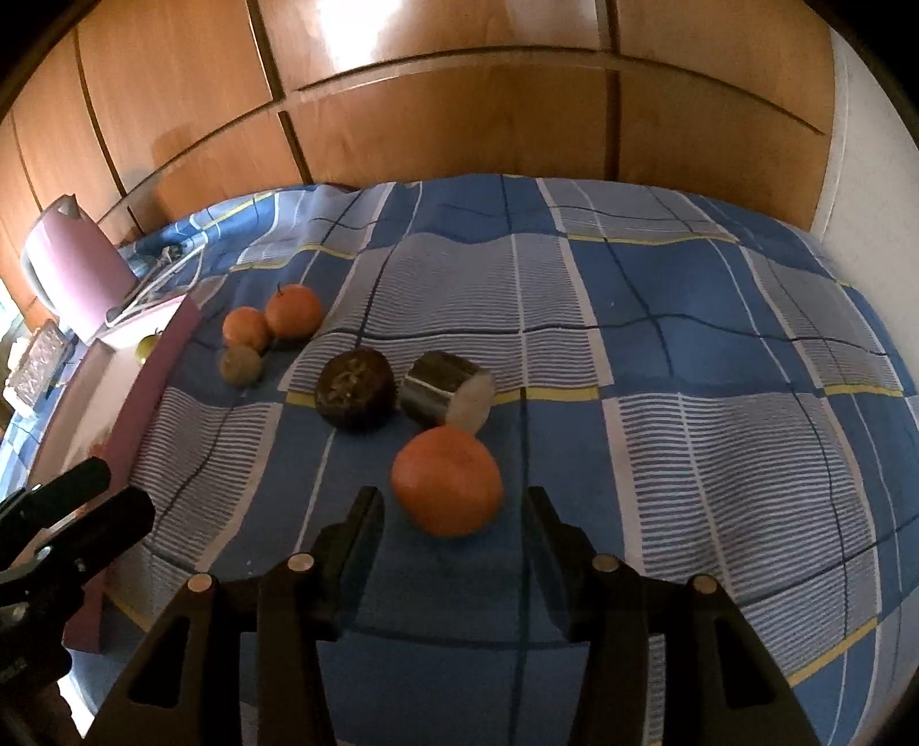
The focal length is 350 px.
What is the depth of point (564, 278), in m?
0.218
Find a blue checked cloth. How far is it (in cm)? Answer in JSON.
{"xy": [706, 402], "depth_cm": 14.6}
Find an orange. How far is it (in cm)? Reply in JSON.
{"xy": [445, 477], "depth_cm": 11.4}
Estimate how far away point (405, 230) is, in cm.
28.3
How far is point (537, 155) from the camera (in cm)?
33.8
